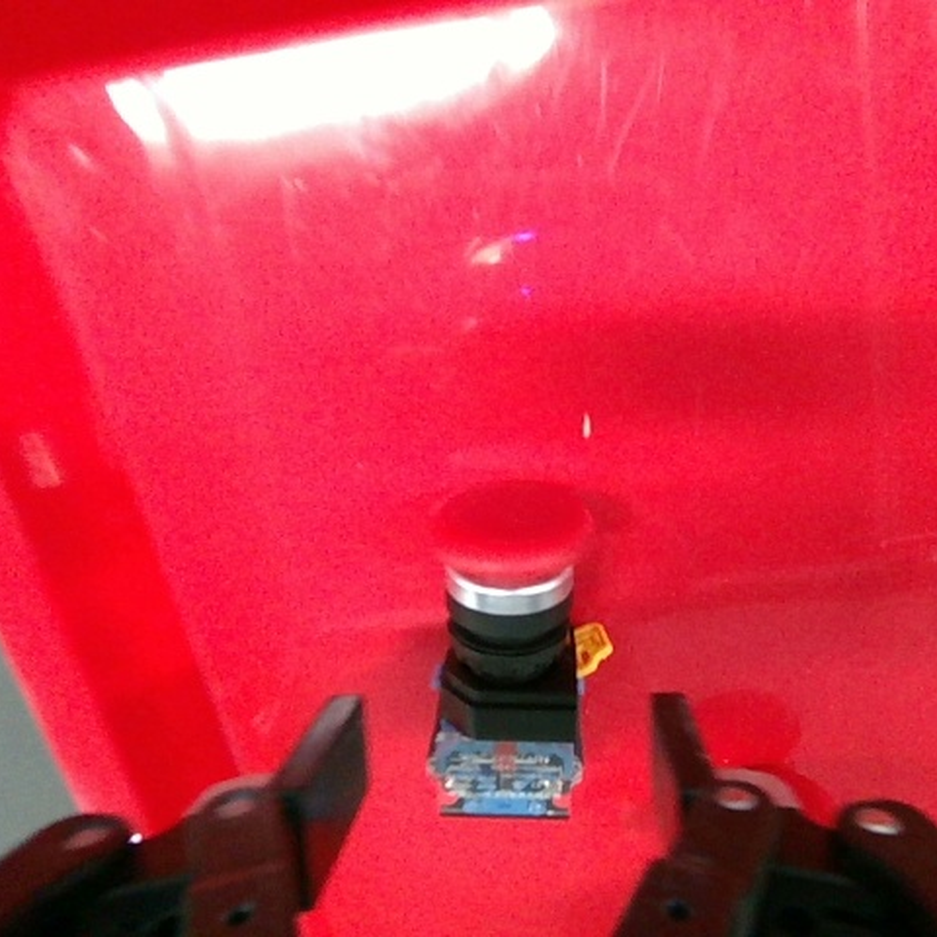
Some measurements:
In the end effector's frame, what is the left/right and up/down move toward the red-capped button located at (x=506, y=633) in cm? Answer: Left: 0.0 centimetres; up: 2.8 centimetres
